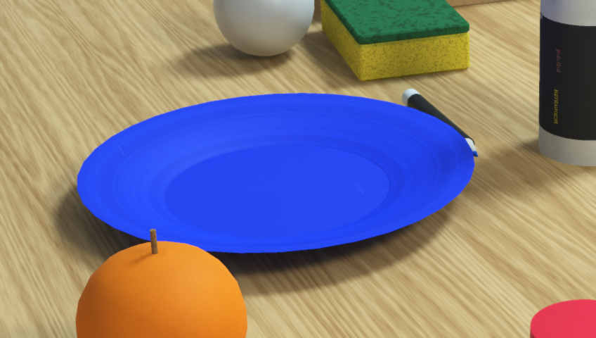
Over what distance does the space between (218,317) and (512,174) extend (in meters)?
0.272

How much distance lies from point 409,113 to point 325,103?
0.175 ft

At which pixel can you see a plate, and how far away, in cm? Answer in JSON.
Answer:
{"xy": [275, 172], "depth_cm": 84.8}

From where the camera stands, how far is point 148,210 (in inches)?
31.51

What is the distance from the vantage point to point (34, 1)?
3.867 ft

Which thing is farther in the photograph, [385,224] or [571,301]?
[385,224]

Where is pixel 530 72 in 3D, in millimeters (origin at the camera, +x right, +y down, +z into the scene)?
(146, -61, 983)

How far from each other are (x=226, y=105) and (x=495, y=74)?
0.183 metres

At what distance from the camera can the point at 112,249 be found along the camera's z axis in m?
0.781

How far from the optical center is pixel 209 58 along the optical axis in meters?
1.039

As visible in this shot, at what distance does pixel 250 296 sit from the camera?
727 millimetres

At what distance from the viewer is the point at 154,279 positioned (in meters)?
0.614

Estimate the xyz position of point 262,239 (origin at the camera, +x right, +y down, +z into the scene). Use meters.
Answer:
(-0.018, 0.035, 0.770)

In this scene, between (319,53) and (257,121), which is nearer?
(257,121)

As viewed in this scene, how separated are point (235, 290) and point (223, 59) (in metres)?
0.421

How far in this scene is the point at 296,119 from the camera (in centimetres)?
89.8

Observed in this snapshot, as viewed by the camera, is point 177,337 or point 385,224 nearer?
point 177,337

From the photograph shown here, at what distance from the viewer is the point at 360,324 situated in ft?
2.288
